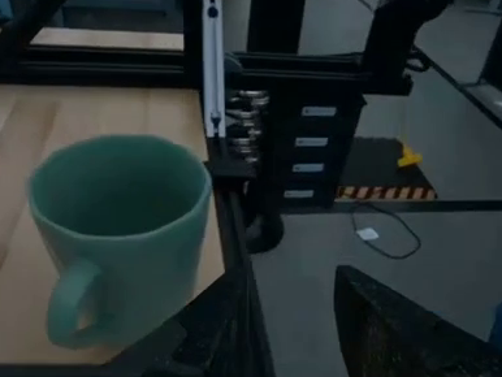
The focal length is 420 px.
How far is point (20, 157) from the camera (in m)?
0.376
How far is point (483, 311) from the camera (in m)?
1.377
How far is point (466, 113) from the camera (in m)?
2.506
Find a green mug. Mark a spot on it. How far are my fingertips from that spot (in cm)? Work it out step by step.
Where the fingertips would meet: at (298, 289), depth ~ 11.0 cm
Green mug: at (118, 193), depth ~ 25.0 cm
Forward = object depth - fingertip depth = 25.0 - 11.0 = 14.0 cm
Right of the fingertips ~ -9.3 cm
Down from the fingertips ~ -3.3 cm
Straight-line distance = sqrt(forward**2 + right**2 + down**2) = sqrt(14.0**2 + (-9.3)**2 + (-3.3)**2) = 17.1 cm
